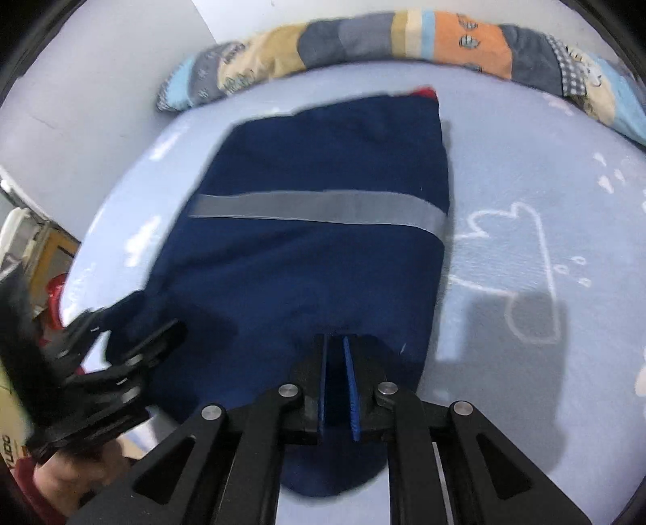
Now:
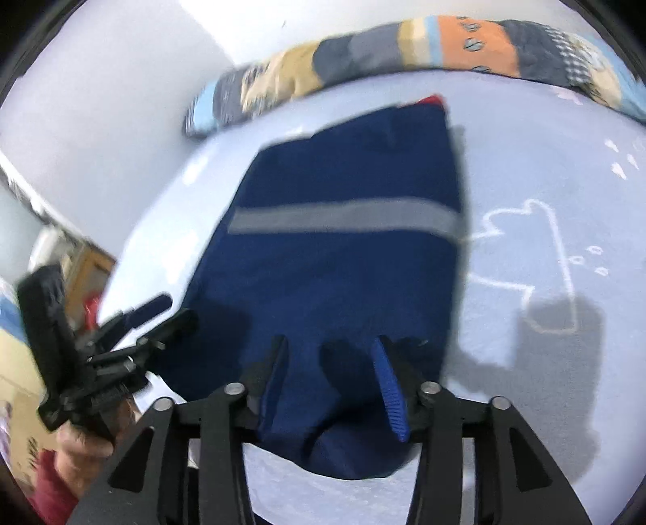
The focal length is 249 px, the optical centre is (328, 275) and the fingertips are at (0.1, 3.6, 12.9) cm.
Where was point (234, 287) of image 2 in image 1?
[201, 277]
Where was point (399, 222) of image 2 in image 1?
[382, 216]
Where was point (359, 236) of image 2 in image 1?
[339, 228]
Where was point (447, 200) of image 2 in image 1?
[436, 198]
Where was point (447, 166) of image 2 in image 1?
[437, 162]
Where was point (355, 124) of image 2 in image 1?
[338, 109]
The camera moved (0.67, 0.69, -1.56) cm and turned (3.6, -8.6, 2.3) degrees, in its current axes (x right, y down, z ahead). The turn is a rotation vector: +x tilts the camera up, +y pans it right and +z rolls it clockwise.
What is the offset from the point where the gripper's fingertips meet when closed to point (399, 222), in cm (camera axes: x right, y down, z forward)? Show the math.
In image 1: (382, 216)
Lens distortion: too large to triangulate
Depth by eye ≈ 16.0 cm
Right of the camera ≈ 4.8 cm
Down from the camera ≈ -3.5 cm
From the fingertips = (right, down, depth) - fingertips = (4.8, -3.5, 16.0) - (0.1, 3.6, 12.9) = (4.7, -7.1, 3.1) cm
Between the fingers? no
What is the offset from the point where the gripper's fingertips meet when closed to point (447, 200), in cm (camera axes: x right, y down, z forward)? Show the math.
In image 1: (436, 198)
Lens distortion: too large to triangulate
Depth by eye ≈ 16.3 cm
Right of the camera ≈ 8.8 cm
Down from the camera ≈ -5.5 cm
From the fingertips = (right, down, depth) - fingertips = (8.8, -5.5, 16.3) - (0.1, 3.6, 12.9) = (8.7, -9.1, 3.4) cm
Between the fingers? no
